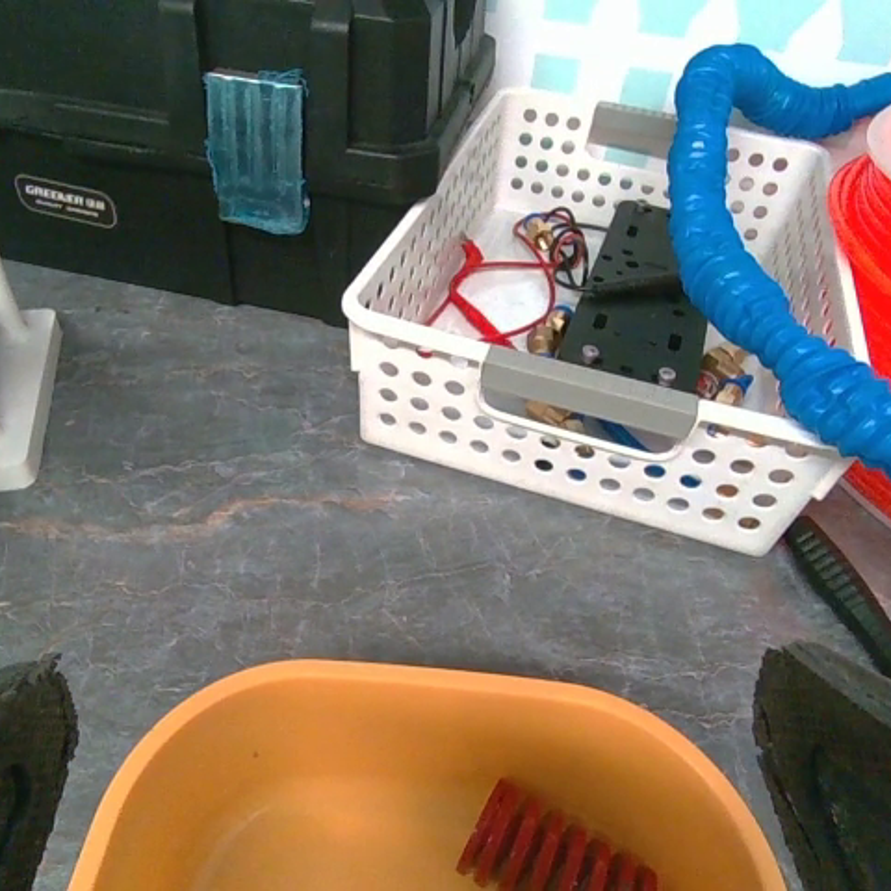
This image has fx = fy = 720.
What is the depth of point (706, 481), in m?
0.286
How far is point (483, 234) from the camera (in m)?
0.489
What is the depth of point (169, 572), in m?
0.291
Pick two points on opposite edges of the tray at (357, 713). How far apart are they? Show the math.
True size ≈ 15.1 cm
Edge pixels: (116, 775), (724, 775)
Size in pixels = 724 - 116 = 608 px
